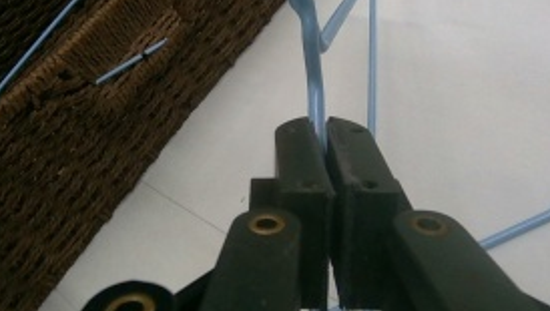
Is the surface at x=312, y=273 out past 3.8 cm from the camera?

Yes.

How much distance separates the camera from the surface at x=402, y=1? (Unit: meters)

Approximately 0.324 m.

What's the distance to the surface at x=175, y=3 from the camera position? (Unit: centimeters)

Approximately 29.0 cm.

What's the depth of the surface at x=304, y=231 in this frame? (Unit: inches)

Approximately 3.1 in.

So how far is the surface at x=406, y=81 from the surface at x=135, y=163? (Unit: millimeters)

Approximately 199 mm.

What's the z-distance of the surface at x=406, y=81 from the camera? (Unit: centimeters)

Approximately 28.6 cm.

